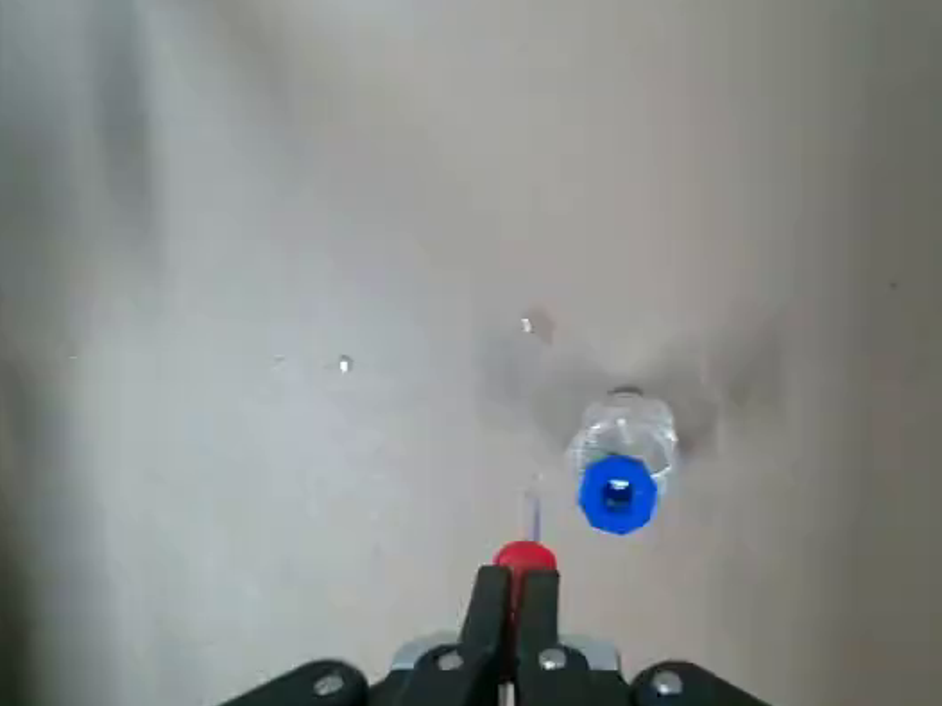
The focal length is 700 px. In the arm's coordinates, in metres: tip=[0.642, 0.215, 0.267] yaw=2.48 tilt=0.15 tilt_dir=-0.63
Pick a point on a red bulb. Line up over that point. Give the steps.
Red bulb: at (522, 554)
Going straight down, the gripper lands at: (607, 410)
Error right in the image ~ 0.001 m
Error up in the image ~ 0.011 m (as if seen from straight overhead; perspective puts the point's pixel below the landing spot)
Image right, in the arm's axes = (cos(yaw), sin(yaw)) = (cos(2.48), sin(2.48)) = (-0.789, 0.614)
Image up, in the arm's axes = (-sin(yaw), cos(yaw)) = (-0.614, -0.789)
Move = error right * image right + error up * image up = 0.001 * (-0.789, 0.614) + 0.011 * (-0.614, -0.789) = (-0.008, -0.008) m
Target = tip + move = (0.642, 0.215) + (-0.008, -0.008) = (0.634, 0.207) m
Length of the move = sqrt((-0.008)**2 + (-0.008)**2) = 0.011 m
Already lined up (within 0.02 m)? 0.011 < 0.02, so yes
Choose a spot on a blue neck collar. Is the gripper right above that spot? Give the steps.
Blue neck collar: at (613, 493)
Going straight down, the gripper lands at: (607, 410)
Error right in the image ~ 0.008 m
Error up in the image ~ -0.028 m
Image right, in the arm's axes = (cos(yaw), sin(yaw)) = (cos(2.48), sin(2.48)) = (-0.789, 0.614)
Image up, in the arm's axes = (-sin(yaw), cos(yaw)) = (-0.614, -0.789)
Move = error right * image right + error up * image up = 0.008 * (-0.789, 0.614) + (-0.028) * (-0.614, -0.789) = (0.011, 0.027) m
Target = tip + move = (0.642, 0.215) + (0.011, 0.027) = (0.653, 0.242) m
Length of the move = sqrt(0.011**2 + 0.027**2) = 0.029 m
Lined up (within 0.02 m)? 0.029 >= 0.02, so no
